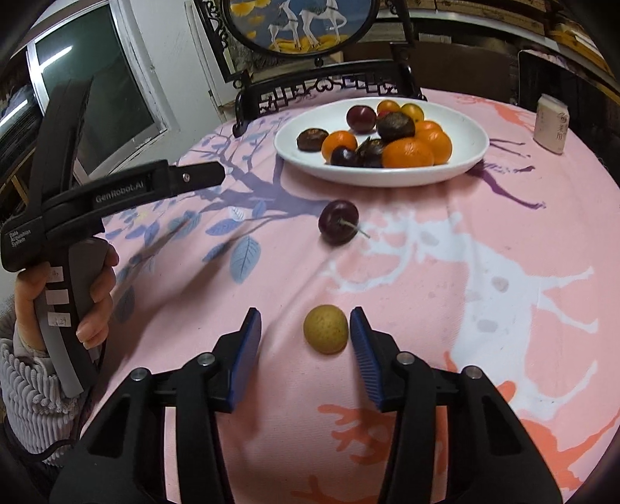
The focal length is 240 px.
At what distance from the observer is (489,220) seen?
155 mm

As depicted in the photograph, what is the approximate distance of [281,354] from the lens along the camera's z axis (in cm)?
12.8

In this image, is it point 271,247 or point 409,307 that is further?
point 271,247

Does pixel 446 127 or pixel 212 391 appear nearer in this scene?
pixel 212 391

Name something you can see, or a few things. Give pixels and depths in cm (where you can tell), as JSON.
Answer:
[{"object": "stem", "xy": [356, 227], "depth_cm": 16.6}, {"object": "white plate", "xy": [465, 136], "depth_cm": 22.0}, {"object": "small yellow-brown fruit", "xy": [326, 328], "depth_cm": 11.6}, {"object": "pale drink can", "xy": [550, 124]}]

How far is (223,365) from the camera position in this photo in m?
0.077

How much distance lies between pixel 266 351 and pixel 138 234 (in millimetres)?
269

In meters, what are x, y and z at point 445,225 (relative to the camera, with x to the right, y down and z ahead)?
(0.107, -0.021, 0.162)

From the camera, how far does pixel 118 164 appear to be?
90.5 cm

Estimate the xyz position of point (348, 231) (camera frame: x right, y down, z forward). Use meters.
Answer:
(0.029, -0.015, 0.163)

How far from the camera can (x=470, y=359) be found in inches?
3.85

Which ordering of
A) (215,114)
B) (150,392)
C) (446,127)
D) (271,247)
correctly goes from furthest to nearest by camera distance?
1. (215,114)
2. (446,127)
3. (271,247)
4. (150,392)

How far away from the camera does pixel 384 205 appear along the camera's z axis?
19.1 centimetres

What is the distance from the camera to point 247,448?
0.094 metres

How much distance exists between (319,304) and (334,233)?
0.051 m

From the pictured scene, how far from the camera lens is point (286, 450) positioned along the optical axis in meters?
0.091

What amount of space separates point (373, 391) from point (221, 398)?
0.172 ft
